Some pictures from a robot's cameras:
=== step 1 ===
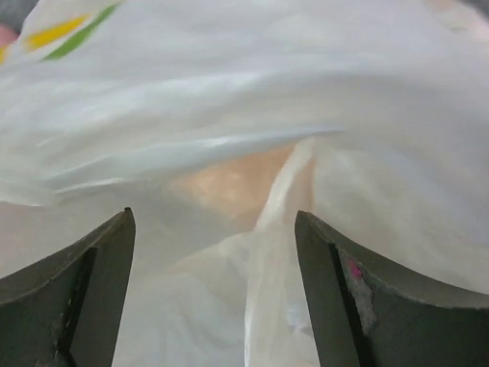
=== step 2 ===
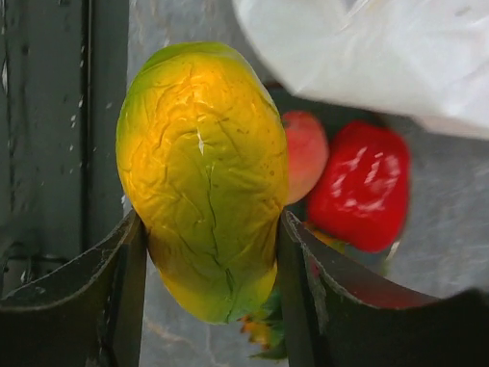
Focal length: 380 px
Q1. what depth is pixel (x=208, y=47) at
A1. 128 millimetres

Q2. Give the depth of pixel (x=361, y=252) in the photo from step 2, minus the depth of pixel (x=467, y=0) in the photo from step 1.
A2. 64 millimetres

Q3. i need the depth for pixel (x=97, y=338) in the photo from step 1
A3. 104 millimetres

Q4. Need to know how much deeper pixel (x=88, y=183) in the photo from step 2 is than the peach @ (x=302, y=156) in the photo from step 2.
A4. 75 millimetres

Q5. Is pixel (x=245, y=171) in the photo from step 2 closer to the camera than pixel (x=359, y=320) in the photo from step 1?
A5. no

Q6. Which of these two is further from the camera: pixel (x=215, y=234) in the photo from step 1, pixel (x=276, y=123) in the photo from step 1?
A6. pixel (x=215, y=234) in the photo from step 1

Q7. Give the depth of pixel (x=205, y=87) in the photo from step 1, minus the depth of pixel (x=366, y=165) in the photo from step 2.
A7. -95 millimetres

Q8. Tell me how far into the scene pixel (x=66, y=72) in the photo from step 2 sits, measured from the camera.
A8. 298 millimetres

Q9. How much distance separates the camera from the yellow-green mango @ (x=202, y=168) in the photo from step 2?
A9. 117 millimetres

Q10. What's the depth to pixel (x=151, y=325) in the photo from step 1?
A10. 243 millimetres

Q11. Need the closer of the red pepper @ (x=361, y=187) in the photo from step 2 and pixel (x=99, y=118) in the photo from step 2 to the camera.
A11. the red pepper @ (x=361, y=187) in the photo from step 2

